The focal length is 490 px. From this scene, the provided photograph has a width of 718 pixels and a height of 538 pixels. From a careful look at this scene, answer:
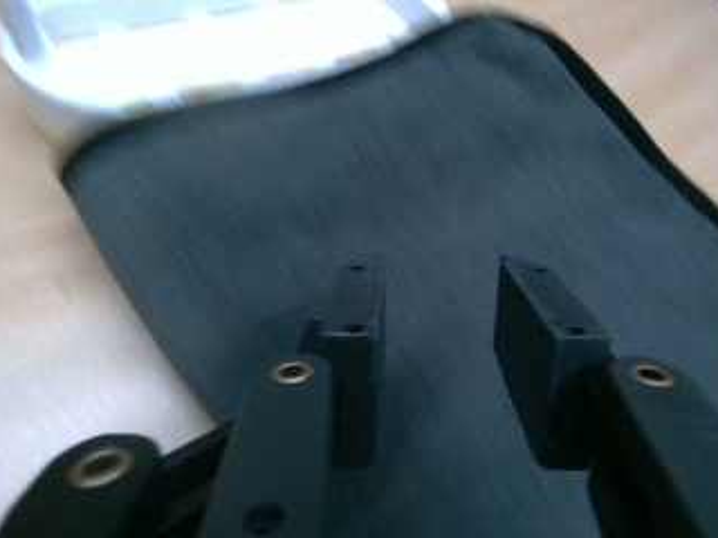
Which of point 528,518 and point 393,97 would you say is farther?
point 393,97

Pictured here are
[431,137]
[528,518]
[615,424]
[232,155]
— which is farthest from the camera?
[431,137]

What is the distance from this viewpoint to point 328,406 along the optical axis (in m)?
0.062

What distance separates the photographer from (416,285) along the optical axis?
0.482ft

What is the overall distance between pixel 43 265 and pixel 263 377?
105 mm

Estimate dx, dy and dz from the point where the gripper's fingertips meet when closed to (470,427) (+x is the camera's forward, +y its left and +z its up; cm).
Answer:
(0.4, -0.9, -3.1)

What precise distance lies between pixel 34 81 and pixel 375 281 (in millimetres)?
122

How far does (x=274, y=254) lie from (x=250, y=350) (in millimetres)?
32

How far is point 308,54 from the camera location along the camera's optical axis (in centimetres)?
19.7

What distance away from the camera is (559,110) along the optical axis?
214mm

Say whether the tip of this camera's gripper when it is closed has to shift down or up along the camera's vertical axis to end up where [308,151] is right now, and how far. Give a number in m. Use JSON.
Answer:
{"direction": "up", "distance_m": 0.049}

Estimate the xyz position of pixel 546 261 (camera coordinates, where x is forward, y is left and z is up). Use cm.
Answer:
(17.0, -6.7, 0.3)

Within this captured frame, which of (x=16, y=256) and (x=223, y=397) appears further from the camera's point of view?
(x=16, y=256)

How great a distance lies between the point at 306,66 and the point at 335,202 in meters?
0.067

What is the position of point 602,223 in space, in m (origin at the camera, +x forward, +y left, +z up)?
(0.189, -0.098, 0.019)

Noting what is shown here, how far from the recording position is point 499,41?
0.725 feet

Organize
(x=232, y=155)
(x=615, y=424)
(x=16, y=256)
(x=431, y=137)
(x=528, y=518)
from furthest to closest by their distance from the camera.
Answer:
(x=431, y=137) > (x=232, y=155) > (x=16, y=256) > (x=528, y=518) > (x=615, y=424)

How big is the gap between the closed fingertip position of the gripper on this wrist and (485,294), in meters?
0.045

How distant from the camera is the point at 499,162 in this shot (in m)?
0.193

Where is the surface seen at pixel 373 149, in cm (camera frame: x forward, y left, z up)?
(18.1, -0.6, 4.5)

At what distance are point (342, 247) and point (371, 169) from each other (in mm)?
42

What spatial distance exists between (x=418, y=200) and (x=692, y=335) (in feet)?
0.356

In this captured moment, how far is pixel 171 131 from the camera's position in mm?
168

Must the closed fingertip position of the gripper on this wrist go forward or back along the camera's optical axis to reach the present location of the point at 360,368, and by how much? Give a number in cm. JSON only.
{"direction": "back", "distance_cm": 3.9}

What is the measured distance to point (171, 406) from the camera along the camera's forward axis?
4.70 inches

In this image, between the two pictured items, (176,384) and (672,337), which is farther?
(672,337)

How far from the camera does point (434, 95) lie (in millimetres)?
202
